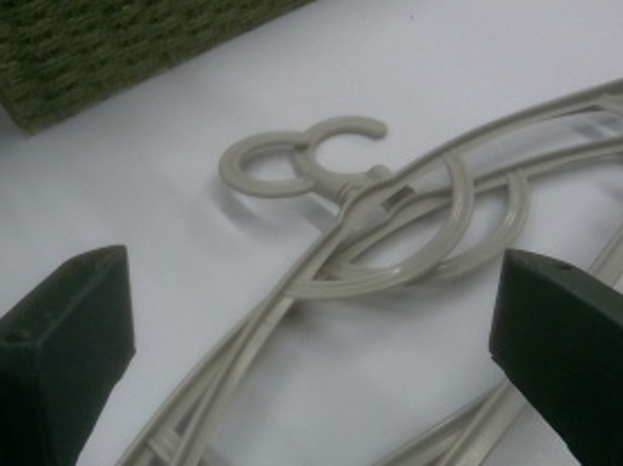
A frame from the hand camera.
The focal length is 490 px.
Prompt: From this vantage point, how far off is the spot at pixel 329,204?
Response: 26.6 centimeters.

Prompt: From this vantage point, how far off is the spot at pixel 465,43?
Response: 36.0 centimeters.

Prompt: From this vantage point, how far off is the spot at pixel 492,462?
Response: 18.2 centimeters.

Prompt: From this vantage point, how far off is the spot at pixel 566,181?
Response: 27.1 centimeters.

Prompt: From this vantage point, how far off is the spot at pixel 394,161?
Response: 28.5 centimeters.

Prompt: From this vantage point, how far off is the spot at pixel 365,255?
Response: 24.1 centimeters.

